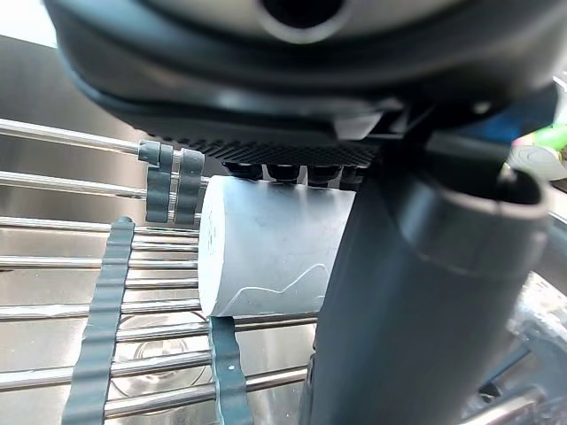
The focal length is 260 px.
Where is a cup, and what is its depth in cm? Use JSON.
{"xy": [267, 257], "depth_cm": 8.9}
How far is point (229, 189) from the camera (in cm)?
9.1
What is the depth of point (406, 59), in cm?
4.0
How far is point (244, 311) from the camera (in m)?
0.094
